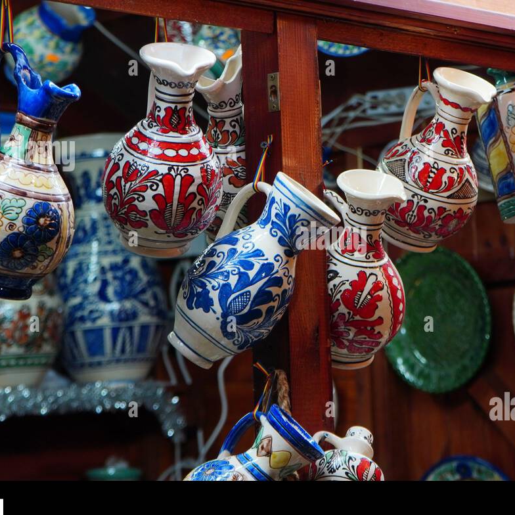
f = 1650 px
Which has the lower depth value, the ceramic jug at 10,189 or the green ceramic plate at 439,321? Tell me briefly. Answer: It's the ceramic jug.
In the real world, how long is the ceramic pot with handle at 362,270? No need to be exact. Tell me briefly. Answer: It measures roughly 0.2 m.
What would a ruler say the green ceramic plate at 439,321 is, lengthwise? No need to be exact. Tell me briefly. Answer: Roughly 0.2 m.
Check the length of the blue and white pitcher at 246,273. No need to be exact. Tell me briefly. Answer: Looks like 0.2 m.
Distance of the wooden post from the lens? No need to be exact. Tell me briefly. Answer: Around 1.5 m.
